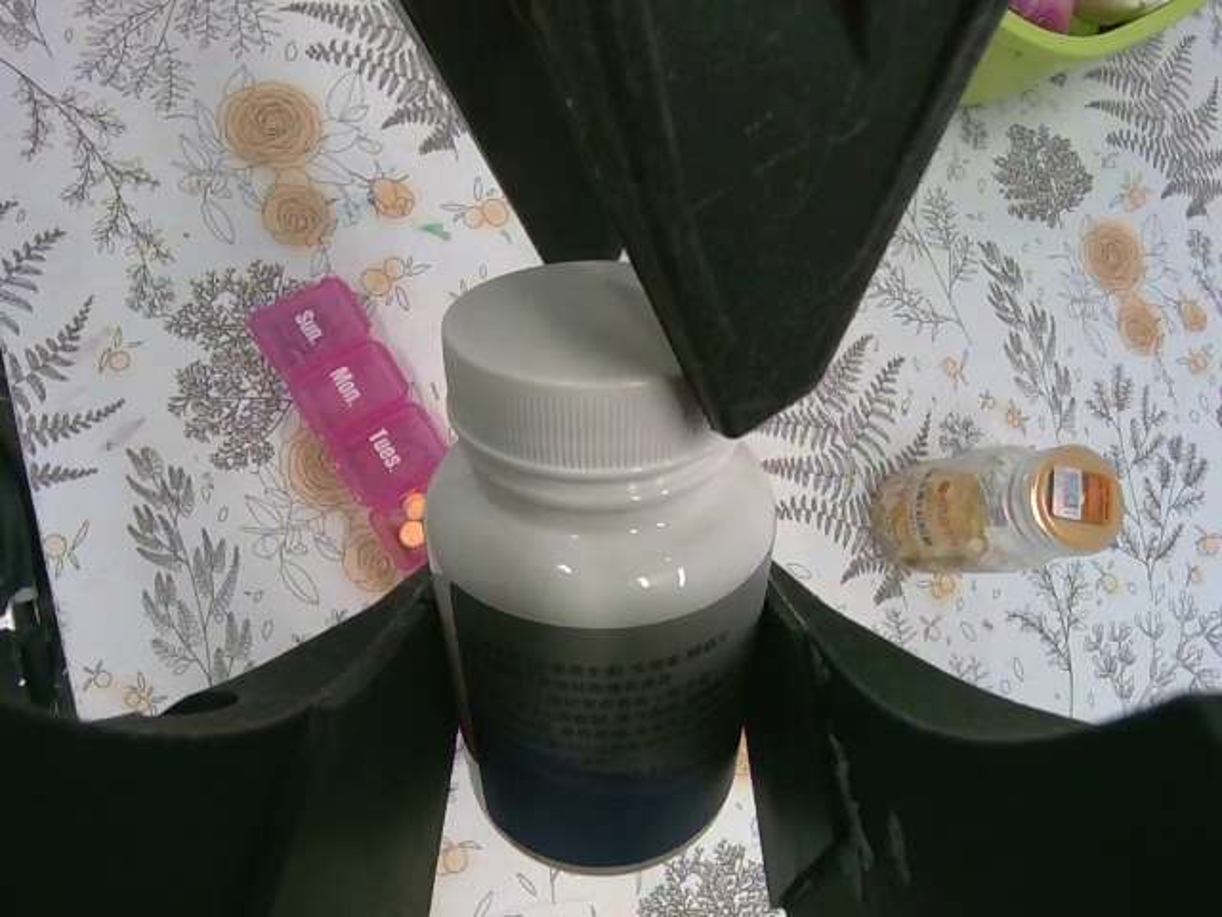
Query: How long would the still-capped pill bottle seen at (600,530) be if I held it up to a ruler?
Result: 93 millimeters
Query: Hey, which is nearer the camera, the small gold-lidded jar or the still-capped pill bottle seen at (600,530)?
Result: The still-capped pill bottle
Query: What width must the gripper clear to close on the still-capped pill bottle seen at (600,530)?
Result: 46 millimeters
